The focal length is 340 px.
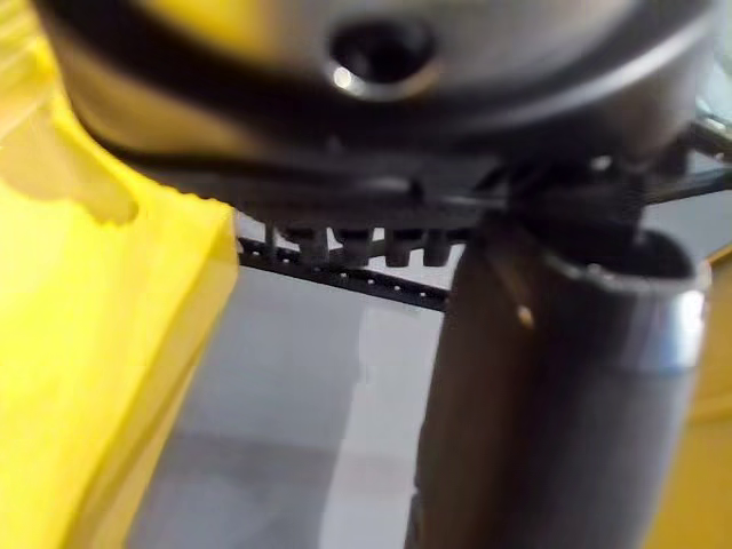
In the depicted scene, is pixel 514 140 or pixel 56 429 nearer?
pixel 514 140

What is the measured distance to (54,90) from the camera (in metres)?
0.151

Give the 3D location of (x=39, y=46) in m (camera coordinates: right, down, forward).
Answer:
(-0.143, -0.103, 0.137)

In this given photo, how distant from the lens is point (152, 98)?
0.142 feet

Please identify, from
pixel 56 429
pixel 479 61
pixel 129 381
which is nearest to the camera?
pixel 479 61

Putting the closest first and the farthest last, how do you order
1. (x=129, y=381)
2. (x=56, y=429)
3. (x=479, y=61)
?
(x=479, y=61)
(x=56, y=429)
(x=129, y=381)

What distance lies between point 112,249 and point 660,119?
0.284 metres

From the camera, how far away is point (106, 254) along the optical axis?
22.4 centimetres

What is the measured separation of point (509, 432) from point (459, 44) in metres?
0.054

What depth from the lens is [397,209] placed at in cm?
6.3

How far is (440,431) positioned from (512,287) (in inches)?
1.31

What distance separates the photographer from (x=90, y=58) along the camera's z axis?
41 mm

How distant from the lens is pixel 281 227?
8.1cm

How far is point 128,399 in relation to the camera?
0.998ft

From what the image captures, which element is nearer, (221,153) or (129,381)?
(221,153)

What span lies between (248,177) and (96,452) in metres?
0.322

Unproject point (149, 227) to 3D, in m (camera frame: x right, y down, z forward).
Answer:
(-0.185, -0.052, 0.273)

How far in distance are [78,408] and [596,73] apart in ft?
1.024

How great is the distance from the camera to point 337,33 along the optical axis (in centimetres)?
4.1

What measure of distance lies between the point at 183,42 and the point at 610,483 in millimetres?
80

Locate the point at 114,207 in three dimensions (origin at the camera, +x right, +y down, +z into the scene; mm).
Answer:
(-172, -55, 221)

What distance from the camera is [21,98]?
135 millimetres
